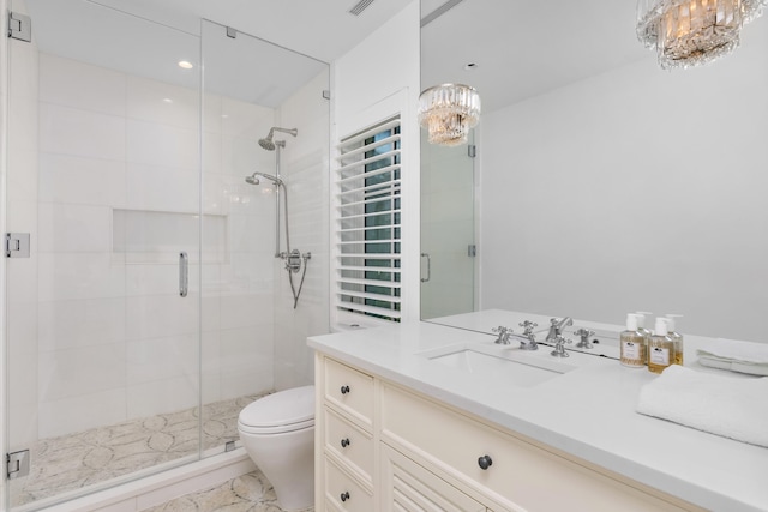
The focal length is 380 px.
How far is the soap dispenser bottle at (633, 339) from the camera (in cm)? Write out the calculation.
Edge pixels: (633, 313), (633, 367)
True size: about 14.8 cm
Size in the image = 367 - 313 = 54 px
Depth = focal length * true size / size in the image = 380 * 14.8 / 54 = 104.1 cm
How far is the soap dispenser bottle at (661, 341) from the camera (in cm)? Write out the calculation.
Edge pixels: (660, 317), (660, 373)
True size: about 14.3 cm
Size in the image = 373 - 317 = 56 px
Depth = focal length * true size / size in the image = 380 * 14.3 / 56 = 97.0 cm
